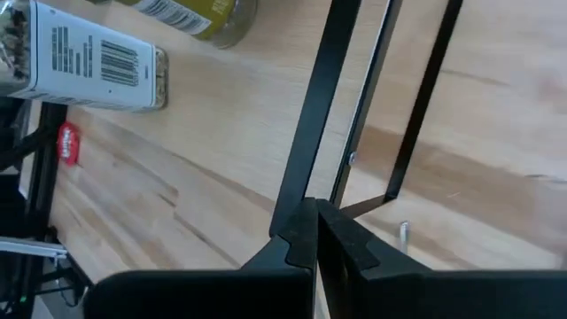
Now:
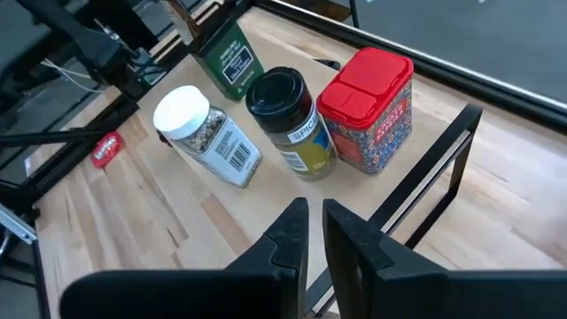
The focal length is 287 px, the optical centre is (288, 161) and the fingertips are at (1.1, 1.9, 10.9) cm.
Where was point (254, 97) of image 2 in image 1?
out of view
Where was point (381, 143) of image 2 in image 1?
out of view
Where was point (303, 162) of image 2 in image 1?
[189, 9]
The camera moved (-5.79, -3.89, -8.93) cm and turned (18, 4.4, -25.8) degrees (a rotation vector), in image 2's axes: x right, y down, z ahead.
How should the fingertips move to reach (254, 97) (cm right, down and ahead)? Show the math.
Match in image 1: out of view, so can't triangulate
Estimated depth: about 20.0 cm
Right of the camera = (x - centre x) * depth / focal length = (254 - 288) * 20.0 / 287 = -2.4 cm
Down from the camera = (y - centre y) * depth / focal length = (97 - 161) * 20.0 / 287 = -4.5 cm
Offset = (right, down, depth) - fingertips = (-2.4, -4.5, 20.0) - (1.1, 1.9, 10.9) = (-3.5, -6.4, 9.1) cm
Would the fingertips close on that exact spot? no
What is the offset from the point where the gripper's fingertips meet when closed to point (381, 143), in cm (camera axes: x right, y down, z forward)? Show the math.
Match in image 1: out of view, so can't triangulate
Estimated depth: about 22.2 cm
Right of the camera = (x - centre x) * depth / focal length = (381 - 288) * 22.2 / 287 = 7.2 cm
Down from the camera = (y - centre y) * depth / focal length = (143 - 161) * 22.2 / 287 = -1.4 cm
Offset = (right, down, depth) - fingertips = (7.2, -1.4, 22.2) - (1.1, 1.9, 10.9) = (6.1, -3.3, 11.3) cm
Would the fingertips close on that exact spot? no
